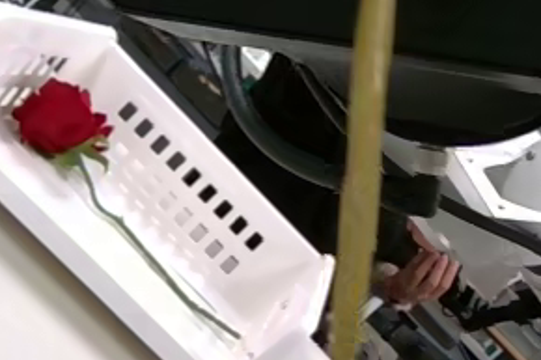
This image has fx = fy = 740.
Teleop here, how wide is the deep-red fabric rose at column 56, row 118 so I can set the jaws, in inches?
About 2.7 in

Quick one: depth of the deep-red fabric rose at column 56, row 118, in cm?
About 67.7 cm

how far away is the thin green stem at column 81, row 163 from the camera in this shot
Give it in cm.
About 72.1 cm

